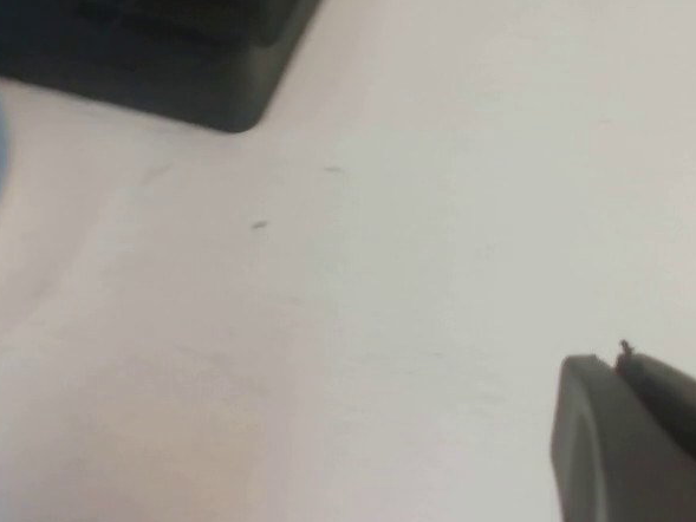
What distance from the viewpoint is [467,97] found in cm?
37.5

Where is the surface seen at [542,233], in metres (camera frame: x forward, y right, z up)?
(0.327, 0.088, 0.013)

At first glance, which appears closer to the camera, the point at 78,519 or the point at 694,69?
the point at 78,519

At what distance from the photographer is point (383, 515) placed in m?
0.250

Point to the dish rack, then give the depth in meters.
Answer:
(167, 50), 0.324 meters

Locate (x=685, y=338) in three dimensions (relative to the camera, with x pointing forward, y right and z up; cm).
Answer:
(29.9, 13.9, -3.2)

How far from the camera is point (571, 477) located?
0.107 metres

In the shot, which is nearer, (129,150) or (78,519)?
(78,519)

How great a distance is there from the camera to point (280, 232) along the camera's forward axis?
32.0 centimetres

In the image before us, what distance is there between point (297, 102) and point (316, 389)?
16.0 centimetres

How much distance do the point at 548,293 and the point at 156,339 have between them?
0.165 m

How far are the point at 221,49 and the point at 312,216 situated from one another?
8.4 centimetres

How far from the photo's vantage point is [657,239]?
328 mm

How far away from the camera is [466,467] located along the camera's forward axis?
26.2cm

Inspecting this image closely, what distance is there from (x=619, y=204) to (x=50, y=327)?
0.257 m

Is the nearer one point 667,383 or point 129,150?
point 667,383

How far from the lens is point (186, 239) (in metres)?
0.315

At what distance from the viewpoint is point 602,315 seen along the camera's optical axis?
30.3 centimetres
